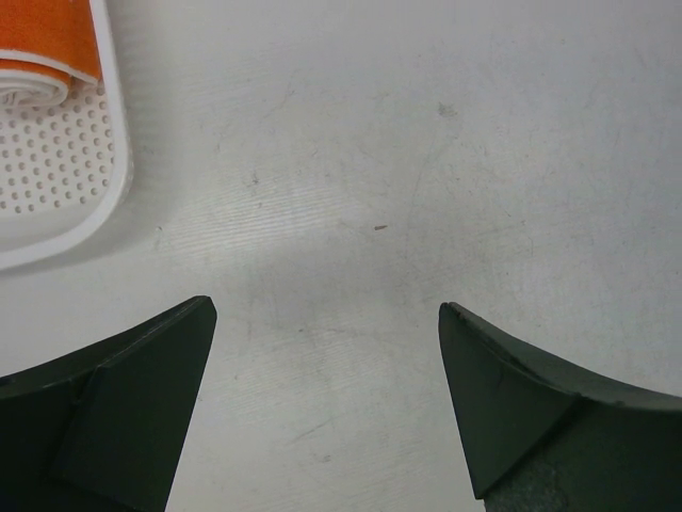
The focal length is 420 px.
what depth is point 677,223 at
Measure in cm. 44.2 cm
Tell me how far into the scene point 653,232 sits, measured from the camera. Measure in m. 0.439 m
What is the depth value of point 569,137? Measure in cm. 42.1 cm
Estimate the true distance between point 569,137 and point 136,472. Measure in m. 0.463 m
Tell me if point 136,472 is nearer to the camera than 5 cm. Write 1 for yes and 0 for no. 0
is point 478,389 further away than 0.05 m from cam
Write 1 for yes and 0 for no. 1
